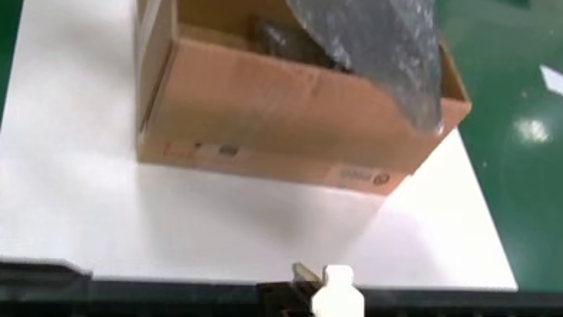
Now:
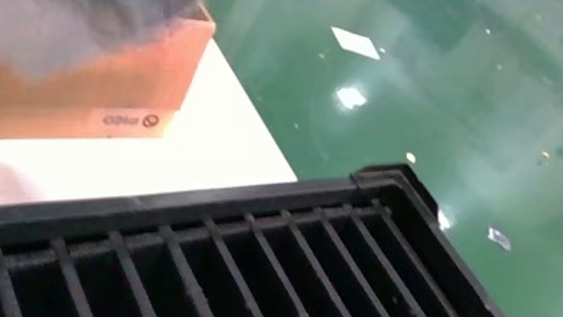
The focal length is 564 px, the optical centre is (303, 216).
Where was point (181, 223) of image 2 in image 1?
[417, 315]
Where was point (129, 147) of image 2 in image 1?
[356, 199]
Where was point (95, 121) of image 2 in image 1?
[334, 173]
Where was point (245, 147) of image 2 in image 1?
[461, 214]
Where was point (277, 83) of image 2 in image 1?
[472, 117]
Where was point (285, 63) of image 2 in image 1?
[484, 97]
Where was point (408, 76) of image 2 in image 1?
out of view
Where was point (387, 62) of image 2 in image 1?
out of view
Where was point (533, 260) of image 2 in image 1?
out of view
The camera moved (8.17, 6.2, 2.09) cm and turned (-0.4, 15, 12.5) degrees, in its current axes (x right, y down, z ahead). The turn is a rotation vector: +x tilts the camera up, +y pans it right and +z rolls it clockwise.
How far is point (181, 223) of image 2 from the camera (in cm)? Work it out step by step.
Match in image 1: (417, 315)
Lens distortion: small
With the camera's turn undone = (417, 315) rotated by (0.4, -15, -12.5) degrees = (287, 298)
Disparity in x = 287 - 181 = 106 px
Pixels from centre = 287 - 303 = -16 px
Depth = (focal length * move right - pixels from centre * move ahead) / disparity = (564 * 8.17 - (-16) * 2.09) / 106 = (4607.88 - (-33.44)) / 106 = 4641.32 / 106 = 43.8 cm
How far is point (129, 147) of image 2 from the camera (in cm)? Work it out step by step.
Match in image 1: (356, 199)
Lens distortion: small
With the camera's turn undone = (356, 199) rotated by (0.4, -15, -12.5) degrees = (203, 200)
Disparity in x = 203 - 129 = 74 px
Pixels from centre = 203 - 303 = -100 px
Depth = (focal length * move right - pixels from centre * move ahead) / disparity = (564 * 8.17 - (-100) * 2.09) / 74 = (4607.88 - (-209)) / 74 = 4816.88 / 74 = 65.1 cm
